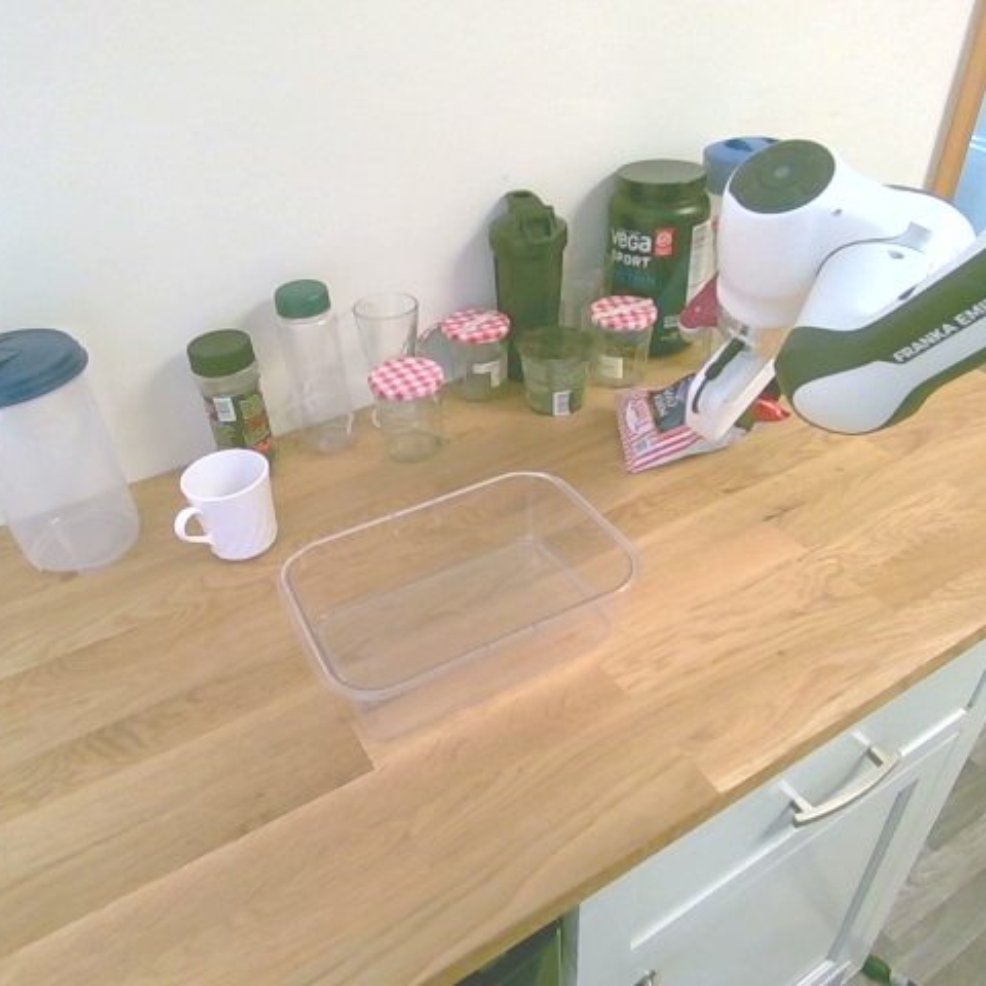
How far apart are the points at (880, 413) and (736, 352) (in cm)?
17.4
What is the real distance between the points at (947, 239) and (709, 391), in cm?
21.1
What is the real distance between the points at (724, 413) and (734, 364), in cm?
4.6
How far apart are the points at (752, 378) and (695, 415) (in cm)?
6.2
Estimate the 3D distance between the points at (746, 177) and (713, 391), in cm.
18.9
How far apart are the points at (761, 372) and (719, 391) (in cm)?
6.3
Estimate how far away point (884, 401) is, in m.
0.527
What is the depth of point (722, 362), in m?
0.688
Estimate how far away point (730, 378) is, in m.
0.698
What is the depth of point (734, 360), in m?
0.703
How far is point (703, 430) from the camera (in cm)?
73.8
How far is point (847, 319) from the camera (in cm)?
53.0
